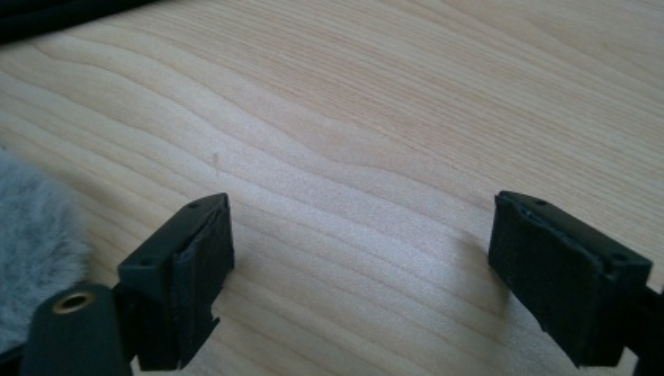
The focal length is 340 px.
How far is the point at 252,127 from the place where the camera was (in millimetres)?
128

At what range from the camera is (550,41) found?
0.153m

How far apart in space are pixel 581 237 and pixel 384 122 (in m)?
0.079

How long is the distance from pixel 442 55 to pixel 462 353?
0.118 metres

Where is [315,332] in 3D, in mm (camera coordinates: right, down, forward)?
(-4, 40, 94)

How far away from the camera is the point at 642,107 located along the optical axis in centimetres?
13.5

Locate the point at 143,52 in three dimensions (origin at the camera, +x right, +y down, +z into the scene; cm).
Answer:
(-8.2, -5.9, 14.8)

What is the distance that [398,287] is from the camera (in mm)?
100

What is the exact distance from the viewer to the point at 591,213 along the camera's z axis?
4.41 inches

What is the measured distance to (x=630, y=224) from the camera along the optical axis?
110mm

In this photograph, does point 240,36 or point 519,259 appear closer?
point 519,259

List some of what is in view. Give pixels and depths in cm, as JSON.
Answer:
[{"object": "mitten", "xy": [32, 227], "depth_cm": 9.0}]

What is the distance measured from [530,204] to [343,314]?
56 mm

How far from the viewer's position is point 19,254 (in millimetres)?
87

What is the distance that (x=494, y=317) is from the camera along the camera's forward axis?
0.096 metres

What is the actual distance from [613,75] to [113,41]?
0.218 metres

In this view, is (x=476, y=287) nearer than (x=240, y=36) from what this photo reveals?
Yes
